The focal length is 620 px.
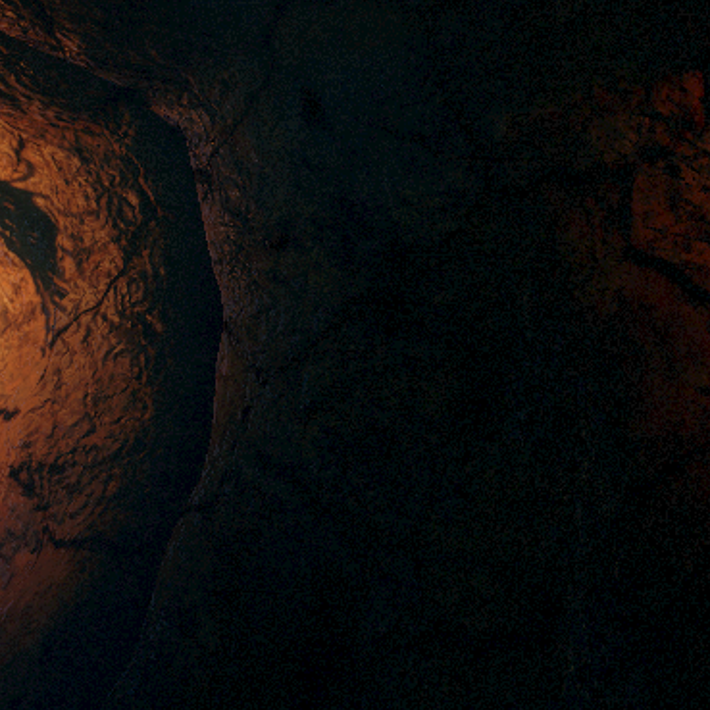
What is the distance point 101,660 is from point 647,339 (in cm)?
411

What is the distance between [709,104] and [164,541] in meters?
4.68

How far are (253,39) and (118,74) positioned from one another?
113 cm

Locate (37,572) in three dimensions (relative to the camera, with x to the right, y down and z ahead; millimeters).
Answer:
(-2425, 1626, 5363)

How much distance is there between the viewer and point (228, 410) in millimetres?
4869

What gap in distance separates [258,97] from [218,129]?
53 cm

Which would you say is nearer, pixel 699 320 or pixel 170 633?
pixel 699 320

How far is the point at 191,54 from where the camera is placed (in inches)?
182

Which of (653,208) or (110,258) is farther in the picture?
(110,258)

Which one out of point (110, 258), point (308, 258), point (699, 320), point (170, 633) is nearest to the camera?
point (699, 320)

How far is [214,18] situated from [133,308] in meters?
2.63

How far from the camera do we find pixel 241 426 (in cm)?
465

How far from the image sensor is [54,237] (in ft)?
20.8

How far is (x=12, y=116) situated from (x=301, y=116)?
8.76 feet

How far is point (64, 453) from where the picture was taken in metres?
5.63

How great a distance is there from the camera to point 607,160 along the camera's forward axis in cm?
319

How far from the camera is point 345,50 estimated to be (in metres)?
4.24

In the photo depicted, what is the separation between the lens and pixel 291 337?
4536 mm

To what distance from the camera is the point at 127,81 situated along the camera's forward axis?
4878 millimetres

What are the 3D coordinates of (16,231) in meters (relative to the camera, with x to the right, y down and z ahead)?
(-3.43, -1.31, 6.58)

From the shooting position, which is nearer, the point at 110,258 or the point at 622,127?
the point at 622,127

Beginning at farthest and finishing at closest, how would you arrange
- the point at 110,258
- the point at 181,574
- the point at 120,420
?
the point at 110,258 → the point at 120,420 → the point at 181,574

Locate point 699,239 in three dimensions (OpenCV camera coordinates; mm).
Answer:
(1747, -587, 2905)
